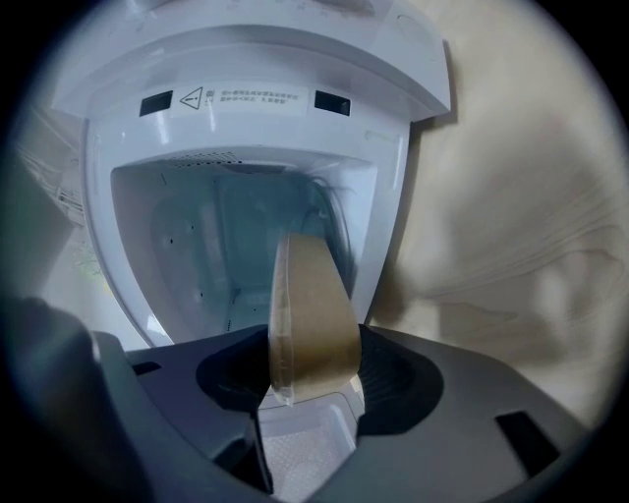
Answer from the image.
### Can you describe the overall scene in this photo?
A gripper with dark pads is holding a tan, wedge-shaped object above an open white appliance or bin with a deep, bluish interior. The appliance has a warning label on its rim and sits beside a pale surface with a wood-like grain. The view is round, with dark corners.

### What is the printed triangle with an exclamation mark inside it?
It is a warning symbol.

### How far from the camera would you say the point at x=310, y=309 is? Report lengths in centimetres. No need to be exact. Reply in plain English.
I'd estimate 9 cm.

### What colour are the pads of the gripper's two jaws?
The pads are black.

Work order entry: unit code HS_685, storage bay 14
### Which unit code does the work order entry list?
The unit code listed is HS_685.

